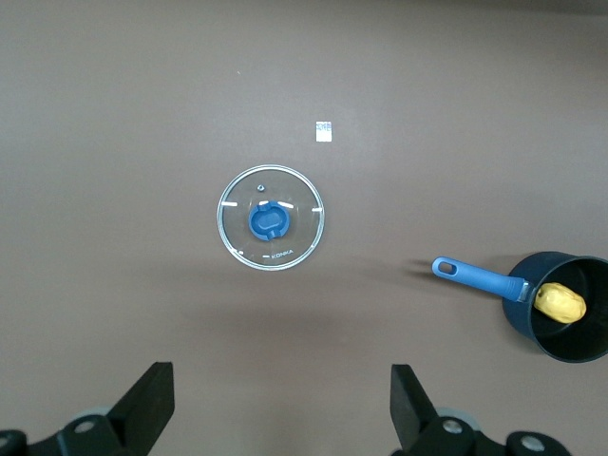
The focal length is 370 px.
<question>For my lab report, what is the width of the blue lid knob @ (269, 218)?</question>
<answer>2.5in.</answer>
